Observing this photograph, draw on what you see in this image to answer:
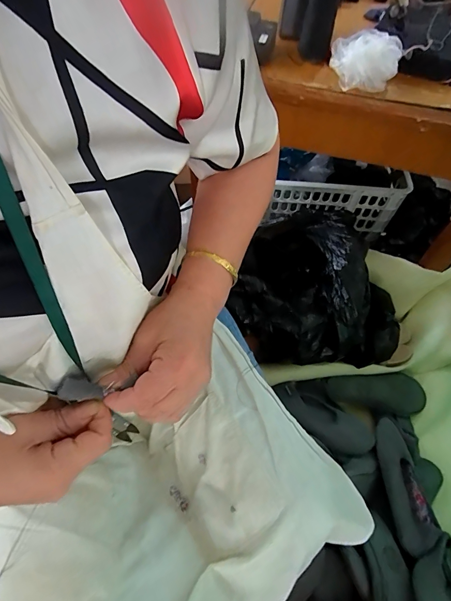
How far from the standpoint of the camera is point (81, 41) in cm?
16.3

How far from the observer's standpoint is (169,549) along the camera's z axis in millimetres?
393

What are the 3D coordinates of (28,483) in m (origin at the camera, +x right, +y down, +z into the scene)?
(-0.140, 0.130, 0.249)

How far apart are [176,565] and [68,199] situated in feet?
1.309

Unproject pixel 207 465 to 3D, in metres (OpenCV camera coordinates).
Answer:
(-0.022, 0.195, 0.414)

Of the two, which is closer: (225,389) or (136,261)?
(136,261)

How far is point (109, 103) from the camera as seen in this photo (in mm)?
179

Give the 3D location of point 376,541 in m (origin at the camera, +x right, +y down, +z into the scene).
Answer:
(0.269, 0.431, 0.625)

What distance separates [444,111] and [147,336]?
54.9 centimetres

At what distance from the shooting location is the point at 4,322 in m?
0.221

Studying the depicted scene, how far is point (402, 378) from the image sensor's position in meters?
0.822

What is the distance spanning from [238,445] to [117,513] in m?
0.152

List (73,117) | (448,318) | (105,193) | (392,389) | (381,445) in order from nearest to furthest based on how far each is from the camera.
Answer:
(73,117)
(105,193)
(381,445)
(392,389)
(448,318)

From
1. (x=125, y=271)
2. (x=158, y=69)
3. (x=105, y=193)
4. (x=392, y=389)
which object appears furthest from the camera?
(x=392, y=389)

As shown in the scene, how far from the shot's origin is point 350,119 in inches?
21.61

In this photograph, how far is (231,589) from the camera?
39.0 centimetres

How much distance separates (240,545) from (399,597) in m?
0.393

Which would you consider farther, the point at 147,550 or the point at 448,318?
the point at 448,318

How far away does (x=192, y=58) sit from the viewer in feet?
0.670

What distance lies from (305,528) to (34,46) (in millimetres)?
439

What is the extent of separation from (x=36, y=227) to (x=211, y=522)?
1.233 feet

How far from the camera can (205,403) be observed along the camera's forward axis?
430mm

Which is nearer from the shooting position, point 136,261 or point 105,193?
point 105,193
